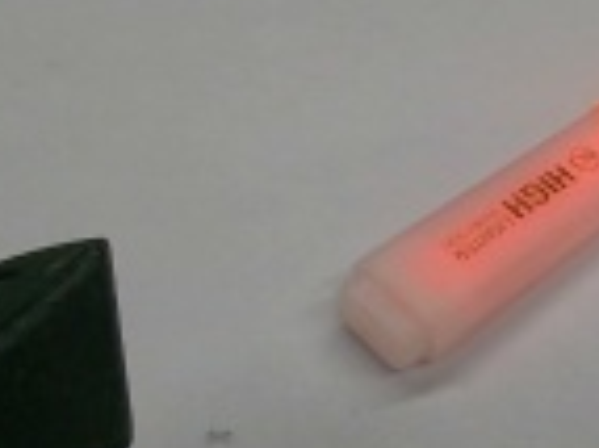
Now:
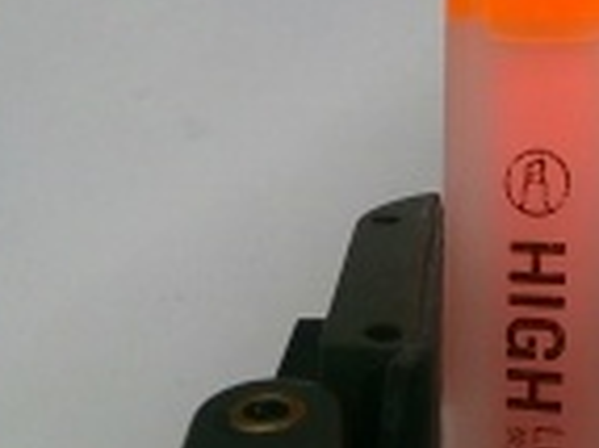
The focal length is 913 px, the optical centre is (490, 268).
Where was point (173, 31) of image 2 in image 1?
out of view
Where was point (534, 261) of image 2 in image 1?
moved
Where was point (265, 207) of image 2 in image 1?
out of view
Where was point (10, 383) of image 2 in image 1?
out of view
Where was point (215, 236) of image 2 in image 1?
out of view
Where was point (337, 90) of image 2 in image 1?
out of view
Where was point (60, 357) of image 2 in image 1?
out of view
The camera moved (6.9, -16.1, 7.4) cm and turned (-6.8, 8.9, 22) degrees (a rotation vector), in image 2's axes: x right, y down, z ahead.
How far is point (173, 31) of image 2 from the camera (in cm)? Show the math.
Match in image 1: out of view, so can't triangulate
Depth by eye ≈ 25.2 cm
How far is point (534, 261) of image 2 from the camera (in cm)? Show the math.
Match in image 1: it moved, so can't triangulate
Depth by eye ≈ 8.7 cm
